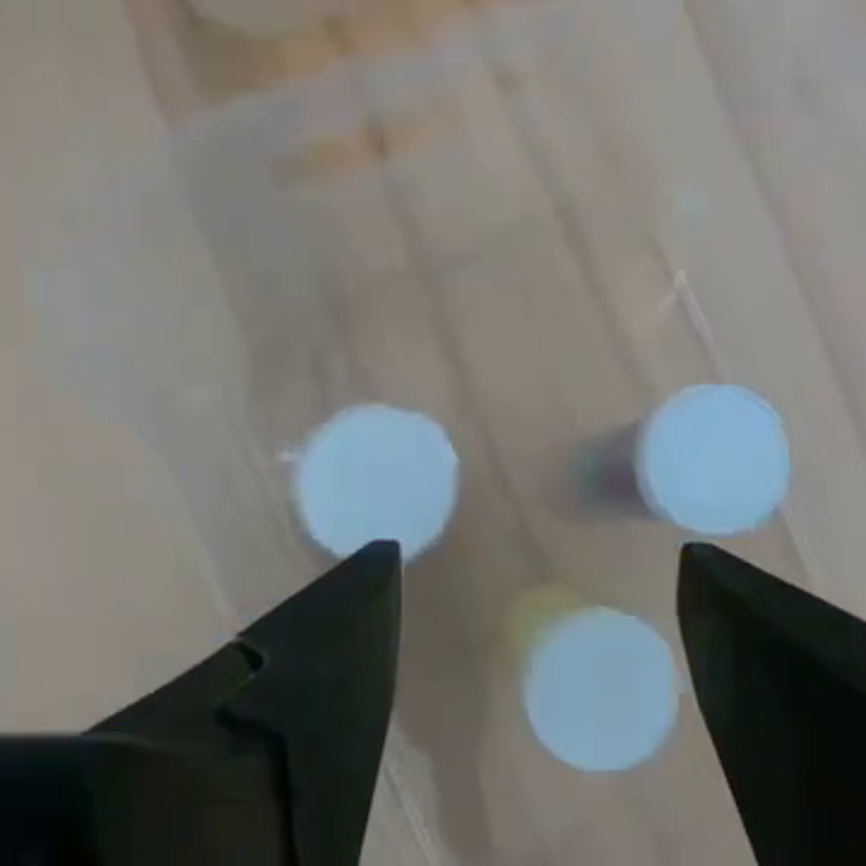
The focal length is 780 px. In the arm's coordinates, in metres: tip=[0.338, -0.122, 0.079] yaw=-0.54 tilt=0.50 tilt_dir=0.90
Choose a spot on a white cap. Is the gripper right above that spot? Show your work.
White cap: at (376, 472)
Where the gripper would land: (493, 559)
Gap right in the image ≈ -0.025 m
Gap up in the image ≈ 0.015 m
Image right, in the arm's axes = (cos(yaw), sin(yaw)) = (cos(-0.54), sin(-0.54)) = (0.858, -0.514)
Image up, in the arm's axes = (-sin(yaw), cos(yaw)) = (0.514, 0.858)
Move = gap right × image right + gap up × image up = -0.025 × (0.858, -0.514) + 0.015 × (0.514, 0.858) = (-0.014, 0.026) m
Goal = tip + move = (0.338, -0.122) + (-0.014, 0.026) = (0.324, -0.096) m
Distance to move = √((-0.014)² + 0.026²) = 0.030 m
Lined up (within 0.02 m)? 0.030 ≥ 0.02, so no
